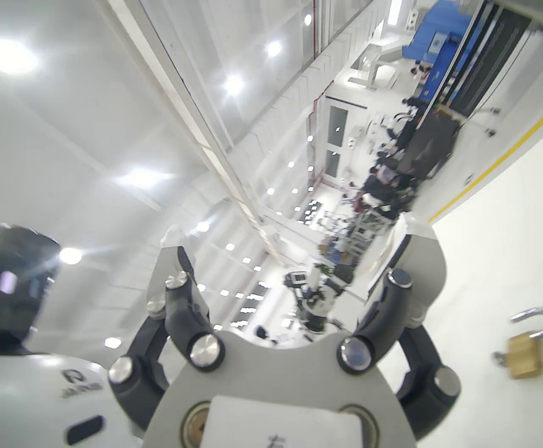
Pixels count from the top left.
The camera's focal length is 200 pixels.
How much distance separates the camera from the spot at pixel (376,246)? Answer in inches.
around 206.0 in
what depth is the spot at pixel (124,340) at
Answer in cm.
around 426.3 cm
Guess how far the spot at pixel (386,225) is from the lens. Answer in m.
around 5.096 m
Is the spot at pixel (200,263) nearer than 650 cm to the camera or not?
yes
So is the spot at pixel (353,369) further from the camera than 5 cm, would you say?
yes
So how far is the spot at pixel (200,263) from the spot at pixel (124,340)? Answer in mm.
around 2333 mm
